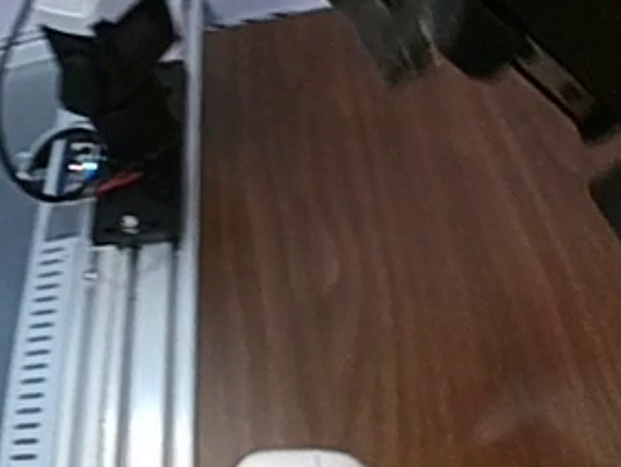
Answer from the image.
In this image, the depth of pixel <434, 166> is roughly fifty-three centimetres.
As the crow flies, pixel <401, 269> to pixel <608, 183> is twenty-eight centimetres.
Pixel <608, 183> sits twenty-one centimetres from the camera.
